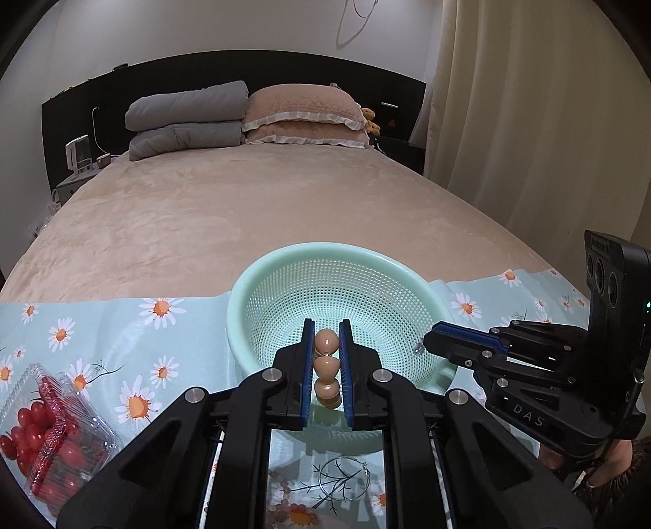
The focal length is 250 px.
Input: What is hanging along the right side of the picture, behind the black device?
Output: It is a long beige curtain.
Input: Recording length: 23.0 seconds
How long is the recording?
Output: The recording is 23.0 seconds long.
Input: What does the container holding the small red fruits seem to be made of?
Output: Clear plastic
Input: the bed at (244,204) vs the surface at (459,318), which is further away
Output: The bed at (244,204)
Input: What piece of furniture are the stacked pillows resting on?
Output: Bed
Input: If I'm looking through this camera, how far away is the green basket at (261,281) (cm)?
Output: 23.7 centimeters
